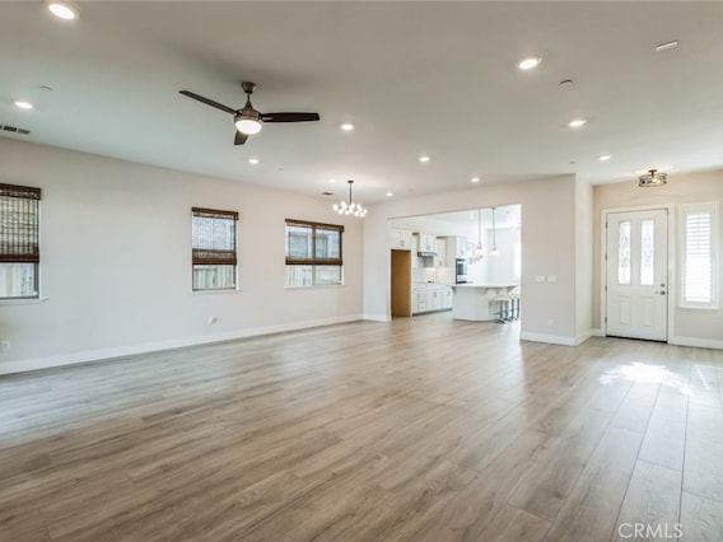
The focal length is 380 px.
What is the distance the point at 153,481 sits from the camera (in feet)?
7.90

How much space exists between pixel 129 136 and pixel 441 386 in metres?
5.01

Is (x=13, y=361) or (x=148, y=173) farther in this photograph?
(x=148, y=173)

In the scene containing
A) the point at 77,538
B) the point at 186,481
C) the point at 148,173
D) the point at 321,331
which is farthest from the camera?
the point at 321,331

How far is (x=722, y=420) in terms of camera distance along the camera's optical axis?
359 cm

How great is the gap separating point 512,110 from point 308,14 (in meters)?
2.48

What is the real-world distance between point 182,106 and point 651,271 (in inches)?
324

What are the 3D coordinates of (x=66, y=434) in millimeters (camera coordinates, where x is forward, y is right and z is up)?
(3069, -2486, -1378)

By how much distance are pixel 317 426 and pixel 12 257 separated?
4.75 meters

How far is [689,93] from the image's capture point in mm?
3718

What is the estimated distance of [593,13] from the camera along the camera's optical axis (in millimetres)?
2533

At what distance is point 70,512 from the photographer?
2088 millimetres

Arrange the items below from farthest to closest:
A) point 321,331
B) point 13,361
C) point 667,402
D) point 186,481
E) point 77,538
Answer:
1. point 321,331
2. point 13,361
3. point 667,402
4. point 186,481
5. point 77,538

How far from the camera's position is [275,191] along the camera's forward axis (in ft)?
26.4

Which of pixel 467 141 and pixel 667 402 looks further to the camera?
pixel 467 141

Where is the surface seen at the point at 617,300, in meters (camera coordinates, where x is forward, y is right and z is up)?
(7.61, 4.99, -0.58)

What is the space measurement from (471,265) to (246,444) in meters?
12.2

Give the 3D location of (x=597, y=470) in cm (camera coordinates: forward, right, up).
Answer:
(265, 161, -136)

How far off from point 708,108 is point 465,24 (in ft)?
10.6

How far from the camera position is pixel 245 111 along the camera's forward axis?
3300 mm

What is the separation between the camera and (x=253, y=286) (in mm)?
7587

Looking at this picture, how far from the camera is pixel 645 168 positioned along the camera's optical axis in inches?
255

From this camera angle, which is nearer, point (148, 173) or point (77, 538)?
point (77, 538)
